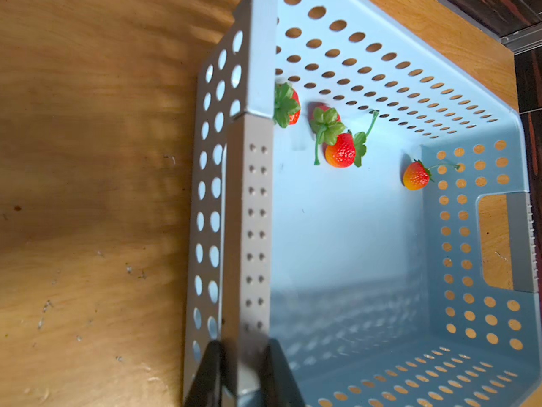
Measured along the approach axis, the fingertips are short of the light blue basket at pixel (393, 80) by 0.141 m.
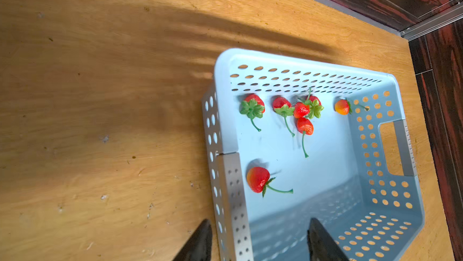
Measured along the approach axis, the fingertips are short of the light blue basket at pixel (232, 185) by 0.020 m.
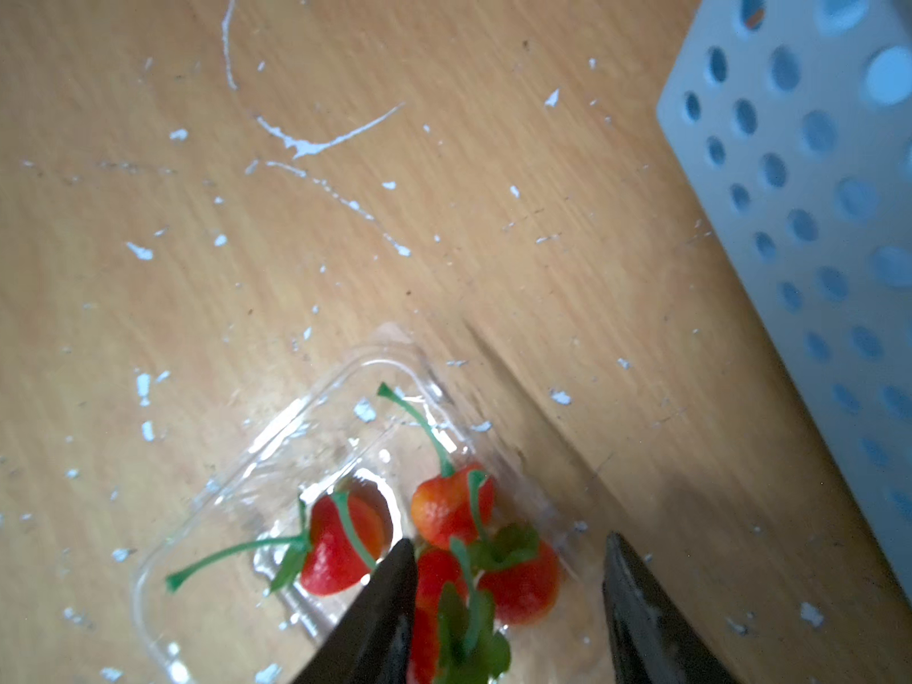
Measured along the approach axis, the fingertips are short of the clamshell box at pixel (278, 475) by 0.039 m.
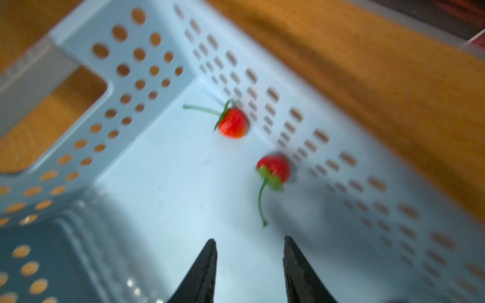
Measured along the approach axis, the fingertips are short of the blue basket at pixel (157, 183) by 0.062 m.
